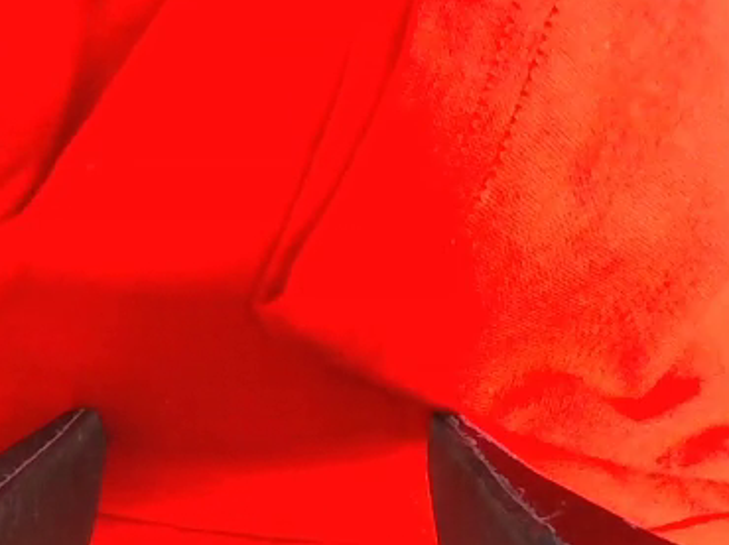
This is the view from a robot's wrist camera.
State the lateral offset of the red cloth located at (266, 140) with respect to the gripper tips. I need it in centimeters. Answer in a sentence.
For the fingers to line up with the red cloth located at (266, 140), the hand should shift 0.2 cm right.
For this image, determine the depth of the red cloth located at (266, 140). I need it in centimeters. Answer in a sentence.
The range from the camera to the red cloth located at (266, 140) is 13.4 cm.
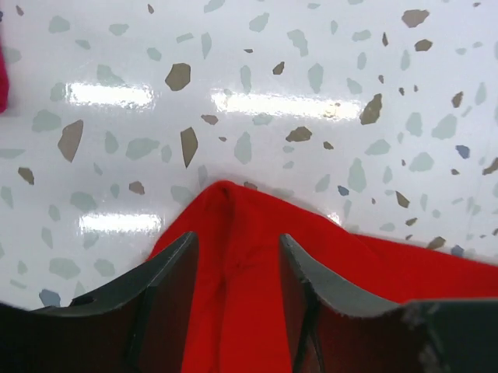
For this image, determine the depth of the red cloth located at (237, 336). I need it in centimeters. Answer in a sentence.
The range from the camera to the red cloth located at (237, 336) is 23.3 cm.
